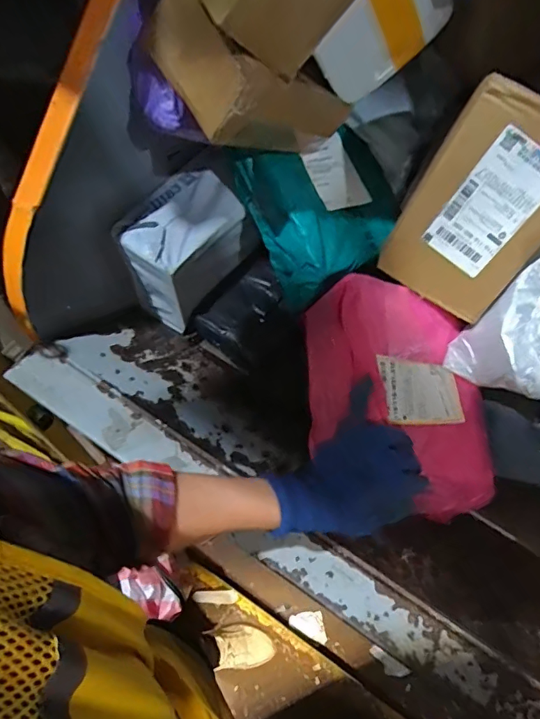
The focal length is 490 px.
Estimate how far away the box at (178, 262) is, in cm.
74.1
